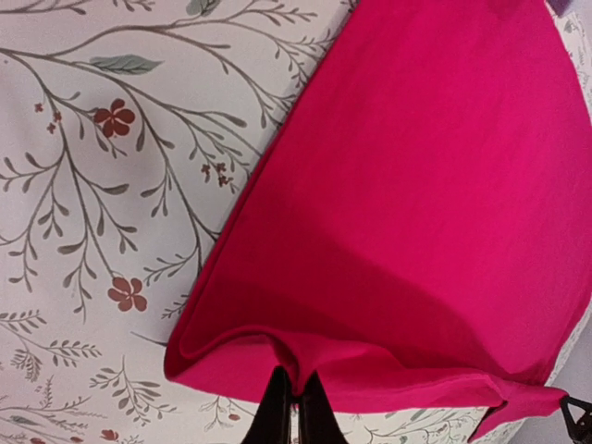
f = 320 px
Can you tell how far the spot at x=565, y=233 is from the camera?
28.0 centimeters
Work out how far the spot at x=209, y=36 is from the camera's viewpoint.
11.2 centimeters
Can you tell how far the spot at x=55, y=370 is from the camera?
11.8 centimeters
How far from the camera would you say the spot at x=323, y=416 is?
6.4 centimeters
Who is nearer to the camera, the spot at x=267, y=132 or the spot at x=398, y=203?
the spot at x=267, y=132
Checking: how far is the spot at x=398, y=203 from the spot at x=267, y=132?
8.1 centimeters
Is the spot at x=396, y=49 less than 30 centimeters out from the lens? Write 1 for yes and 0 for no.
1
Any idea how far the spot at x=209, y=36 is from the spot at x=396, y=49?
9.3 centimeters
